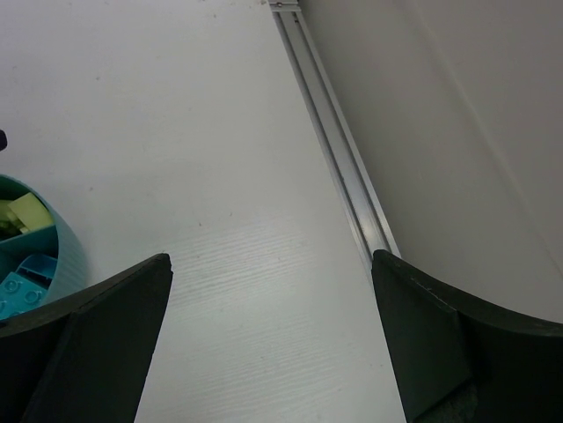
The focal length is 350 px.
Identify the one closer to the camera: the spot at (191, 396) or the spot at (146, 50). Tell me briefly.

The spot at (191, 396).

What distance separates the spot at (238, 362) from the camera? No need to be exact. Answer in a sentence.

That's 0.34 m.

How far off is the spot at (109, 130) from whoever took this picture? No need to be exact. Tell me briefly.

Roughly 0.41 m from the viewpoint.

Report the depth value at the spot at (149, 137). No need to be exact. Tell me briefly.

0.42 m or so.

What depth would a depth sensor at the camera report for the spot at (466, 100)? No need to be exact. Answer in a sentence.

That's 0.35 m.

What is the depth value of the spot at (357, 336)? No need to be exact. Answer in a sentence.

The camera is 0.38 m from the spot at (357, 336).

